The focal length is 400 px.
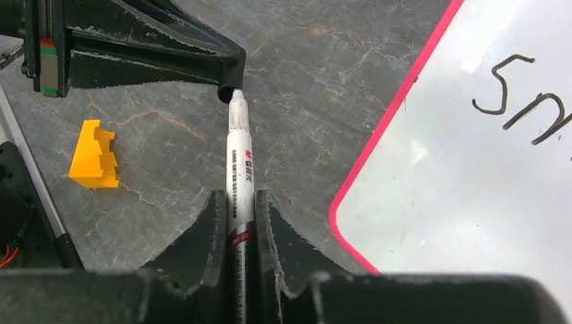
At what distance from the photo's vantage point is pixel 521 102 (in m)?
0.224

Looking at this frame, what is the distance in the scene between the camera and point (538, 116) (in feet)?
0.725

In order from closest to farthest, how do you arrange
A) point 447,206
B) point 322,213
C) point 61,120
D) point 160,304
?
1. point 160,304
2. point 447,206
3. point 322,213
4. point 61,120

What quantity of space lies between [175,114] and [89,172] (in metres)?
0.106

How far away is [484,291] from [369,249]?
0.282 metres

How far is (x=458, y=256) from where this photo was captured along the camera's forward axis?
26.5cm

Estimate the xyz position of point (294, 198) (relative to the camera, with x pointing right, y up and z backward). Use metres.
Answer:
(0.007, -0.032, -0.365)

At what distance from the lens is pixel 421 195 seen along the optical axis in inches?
10.68

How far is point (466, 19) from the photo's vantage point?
23.2 centimetres

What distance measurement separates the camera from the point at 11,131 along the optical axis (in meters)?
0.453

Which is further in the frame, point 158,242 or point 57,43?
point 158,242

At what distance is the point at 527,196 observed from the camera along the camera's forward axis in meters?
0.233

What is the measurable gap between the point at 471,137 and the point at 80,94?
418 mm

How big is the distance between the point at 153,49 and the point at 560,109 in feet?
0.668

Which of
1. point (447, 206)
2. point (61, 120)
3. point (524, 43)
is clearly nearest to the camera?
point (524, 43)

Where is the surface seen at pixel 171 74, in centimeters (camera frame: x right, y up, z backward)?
(-5.7, 4.3, -19.4)

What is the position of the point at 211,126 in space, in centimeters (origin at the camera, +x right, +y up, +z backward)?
(-7.7, 3.6, -40.9)

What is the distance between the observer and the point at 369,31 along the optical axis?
16.73 inches

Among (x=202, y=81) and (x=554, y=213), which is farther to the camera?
(x=554, y=213)

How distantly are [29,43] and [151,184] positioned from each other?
23.7 cm

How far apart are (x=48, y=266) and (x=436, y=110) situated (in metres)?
0.361

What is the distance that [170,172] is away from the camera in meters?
0.395

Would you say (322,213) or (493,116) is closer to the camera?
(493,116)
